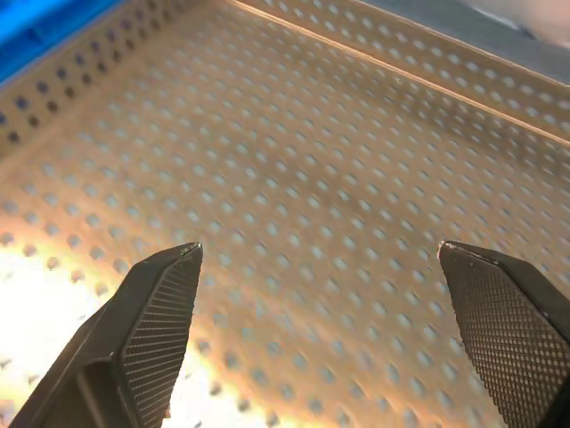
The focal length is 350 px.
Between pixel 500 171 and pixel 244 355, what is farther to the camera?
pixel 500 171

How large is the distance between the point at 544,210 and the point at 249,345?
0.886 feet

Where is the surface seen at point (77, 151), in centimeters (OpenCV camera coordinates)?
(-14.7, -4.5, 25.7)

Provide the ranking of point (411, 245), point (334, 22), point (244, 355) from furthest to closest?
point (334, 22), point (411, 245), point (244, 355)

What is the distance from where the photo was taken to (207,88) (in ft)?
1.003

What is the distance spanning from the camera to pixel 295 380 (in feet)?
0.667

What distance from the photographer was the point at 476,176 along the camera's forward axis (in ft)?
1.002

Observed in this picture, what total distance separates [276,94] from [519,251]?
23.7 cm

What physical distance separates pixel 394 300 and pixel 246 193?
0.129 metres

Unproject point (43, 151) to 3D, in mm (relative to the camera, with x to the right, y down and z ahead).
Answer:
(-170, -44, 253)

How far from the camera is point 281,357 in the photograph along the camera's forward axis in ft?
0.684

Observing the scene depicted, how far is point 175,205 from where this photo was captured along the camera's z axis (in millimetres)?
249

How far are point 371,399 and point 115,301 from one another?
0.604 ft

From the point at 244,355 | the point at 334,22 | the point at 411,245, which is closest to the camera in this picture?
the point at 244,355

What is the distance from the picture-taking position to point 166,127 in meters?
0.280

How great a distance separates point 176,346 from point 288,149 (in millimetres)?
226

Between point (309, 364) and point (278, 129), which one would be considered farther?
point (278, 129)

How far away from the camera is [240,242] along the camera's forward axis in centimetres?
24.2

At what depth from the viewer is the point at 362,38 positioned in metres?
0.351

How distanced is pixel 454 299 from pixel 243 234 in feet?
0.545

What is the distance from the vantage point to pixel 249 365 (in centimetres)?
20.4

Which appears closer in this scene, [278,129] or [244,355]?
[244,355]

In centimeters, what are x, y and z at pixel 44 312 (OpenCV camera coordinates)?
(-13.6, 5.8, 20.3)
